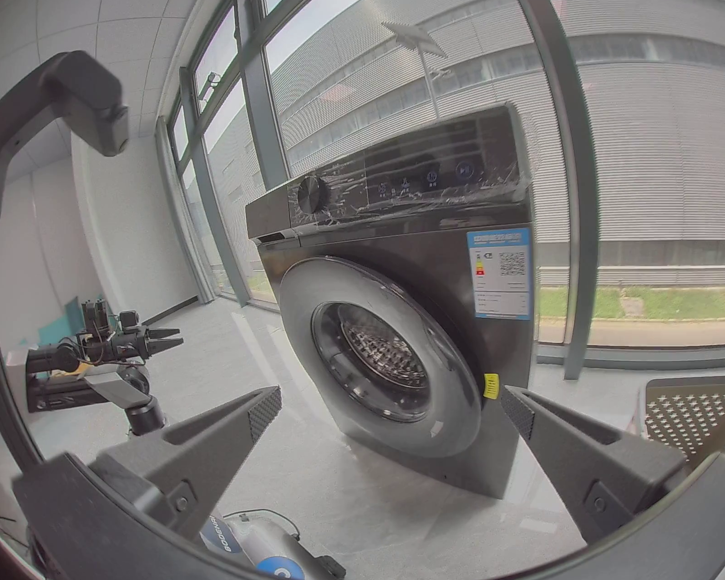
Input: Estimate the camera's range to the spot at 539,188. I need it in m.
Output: 0.612 m
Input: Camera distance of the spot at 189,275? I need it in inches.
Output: 127.3 in
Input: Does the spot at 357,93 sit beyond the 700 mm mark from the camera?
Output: yep
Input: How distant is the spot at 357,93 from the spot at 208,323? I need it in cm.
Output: 262.9 cm
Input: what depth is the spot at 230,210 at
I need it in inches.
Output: 81.7 in
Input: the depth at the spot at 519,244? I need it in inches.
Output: 8.2 in
